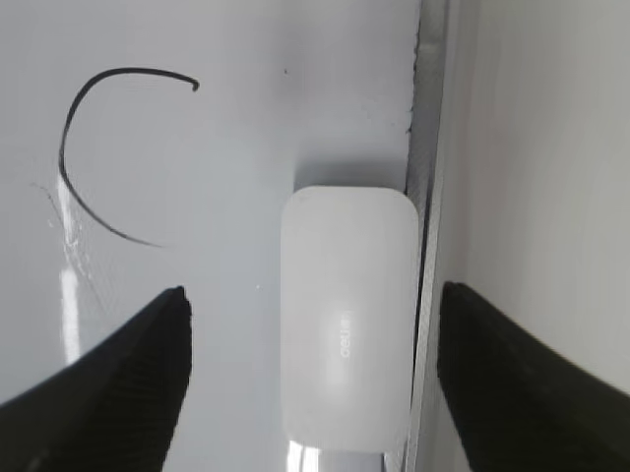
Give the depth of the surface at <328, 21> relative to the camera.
23.3 centimeters
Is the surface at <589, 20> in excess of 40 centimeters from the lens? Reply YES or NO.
NO
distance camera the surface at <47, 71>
25.3 centimeters
